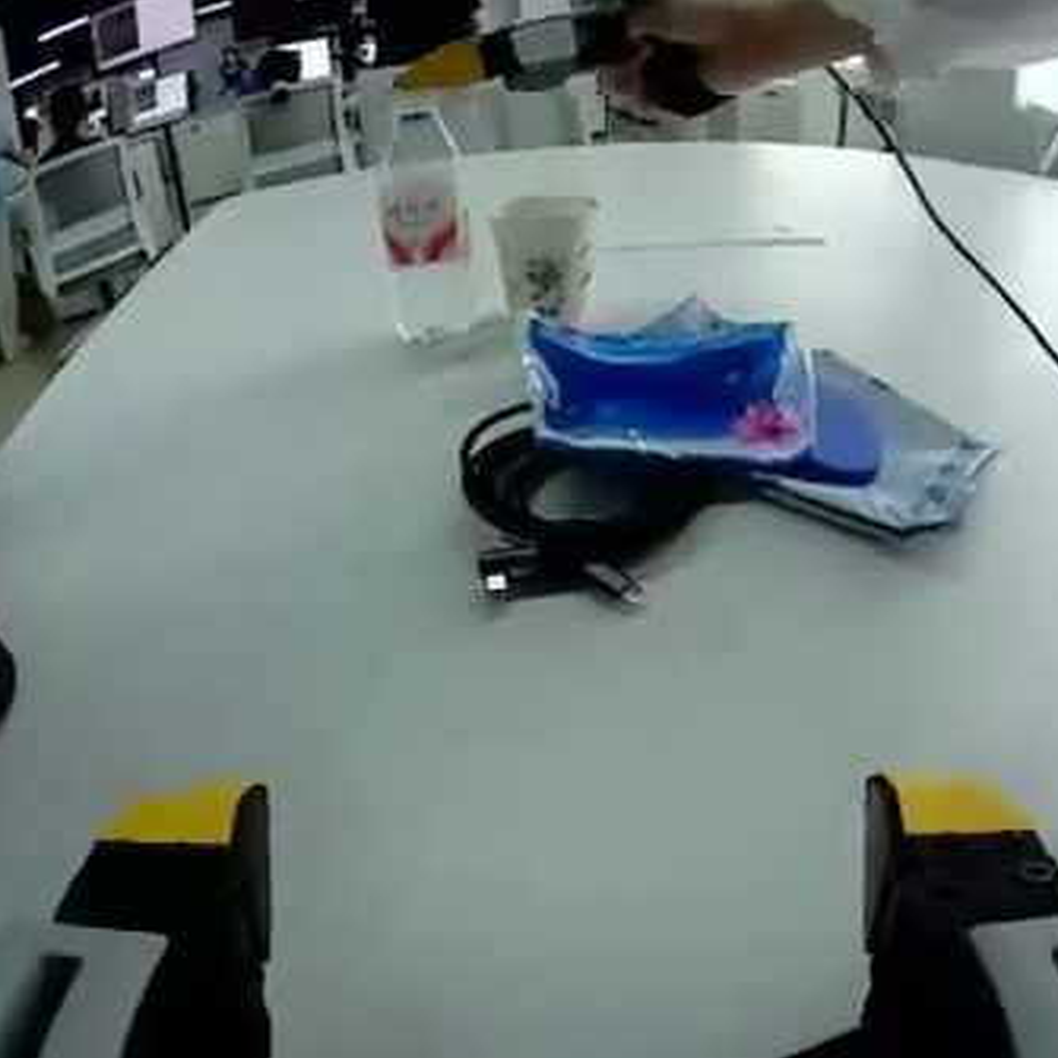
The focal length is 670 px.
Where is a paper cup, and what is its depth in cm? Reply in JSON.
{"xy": [546, 251], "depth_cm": 39.6}
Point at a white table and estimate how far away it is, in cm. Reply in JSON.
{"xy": [324, 787], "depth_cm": 19.3}
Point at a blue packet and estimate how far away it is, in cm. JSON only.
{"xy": [673, 388], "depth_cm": 30.9}
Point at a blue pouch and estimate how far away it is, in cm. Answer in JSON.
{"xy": [879, 445], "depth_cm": 31.3}
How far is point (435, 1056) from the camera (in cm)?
12.6
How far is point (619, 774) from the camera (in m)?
0.197
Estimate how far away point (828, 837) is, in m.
0.173
